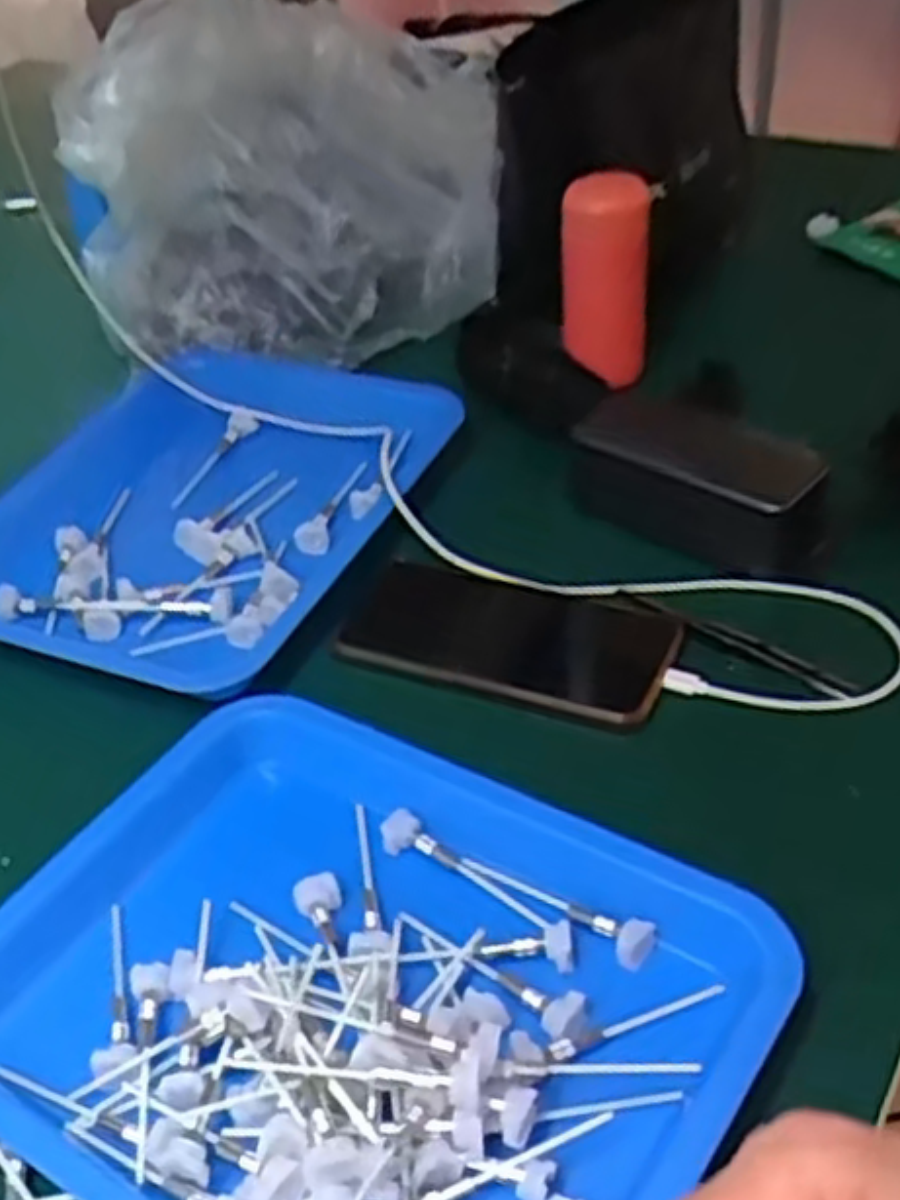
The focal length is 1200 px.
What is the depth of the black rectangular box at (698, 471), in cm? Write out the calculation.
Edge pixels: (571, 432), (823, 534)
True span ~ 14.1 cm
Span in pixels = sqrt((823 - 571)**2 + (534 - 432)**2) = 272 px
Depth = focal length * true span / span in pixels = 1200 * 14.1 / 272 = 62.2 cm
